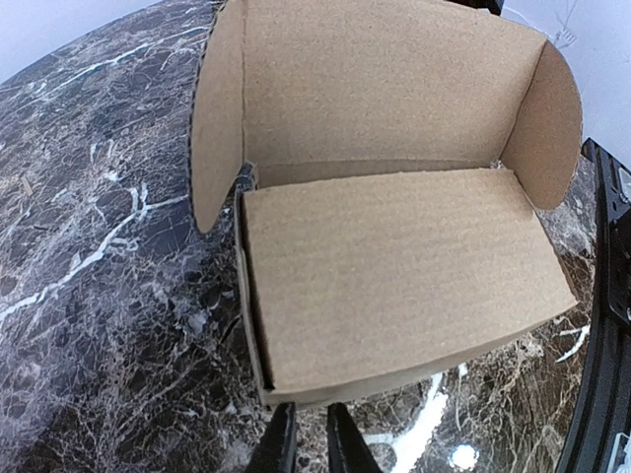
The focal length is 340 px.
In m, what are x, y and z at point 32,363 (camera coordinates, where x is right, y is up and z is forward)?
(-0.165, -0.075, 0.146)

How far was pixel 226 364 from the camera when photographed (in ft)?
0.552

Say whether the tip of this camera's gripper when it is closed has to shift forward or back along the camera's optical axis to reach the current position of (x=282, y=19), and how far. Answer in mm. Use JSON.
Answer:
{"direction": "back", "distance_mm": 21}

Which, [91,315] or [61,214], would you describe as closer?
[91,315]

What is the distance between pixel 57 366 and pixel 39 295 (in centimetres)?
5.1

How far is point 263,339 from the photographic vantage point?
80 millimetres

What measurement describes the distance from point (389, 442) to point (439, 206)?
0.129m

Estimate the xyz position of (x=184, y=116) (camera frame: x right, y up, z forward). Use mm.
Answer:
(-107, 106, 271)

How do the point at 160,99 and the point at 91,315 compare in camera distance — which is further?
the point at 160,99

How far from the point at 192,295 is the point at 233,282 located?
2.5 cm

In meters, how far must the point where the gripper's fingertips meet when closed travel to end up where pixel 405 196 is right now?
0.074

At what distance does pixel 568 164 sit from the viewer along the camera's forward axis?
0.293 ft

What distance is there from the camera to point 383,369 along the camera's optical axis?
0.078m

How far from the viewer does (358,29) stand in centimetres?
7.7

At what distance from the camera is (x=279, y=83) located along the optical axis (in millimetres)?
84

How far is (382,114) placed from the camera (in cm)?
10.0

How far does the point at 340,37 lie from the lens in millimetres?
77

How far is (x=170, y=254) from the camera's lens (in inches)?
7.82

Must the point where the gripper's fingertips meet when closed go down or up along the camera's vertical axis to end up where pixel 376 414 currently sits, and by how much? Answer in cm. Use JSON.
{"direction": "down", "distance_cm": 4.0}

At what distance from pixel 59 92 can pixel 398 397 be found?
43.0 centimetres

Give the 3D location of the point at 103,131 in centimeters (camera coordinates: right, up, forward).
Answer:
(-18.1, 9.5, 25.3)

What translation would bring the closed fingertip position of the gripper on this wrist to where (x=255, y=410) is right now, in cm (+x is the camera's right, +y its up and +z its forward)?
(-2.9, -3.4, 6.4)

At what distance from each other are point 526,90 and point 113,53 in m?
0.437

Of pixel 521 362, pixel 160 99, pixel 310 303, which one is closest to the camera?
pixel 310 303

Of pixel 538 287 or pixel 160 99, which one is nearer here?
pixel 538 287

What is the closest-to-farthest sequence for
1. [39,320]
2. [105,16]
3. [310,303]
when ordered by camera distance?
[310,303], [39,320], [105,16]
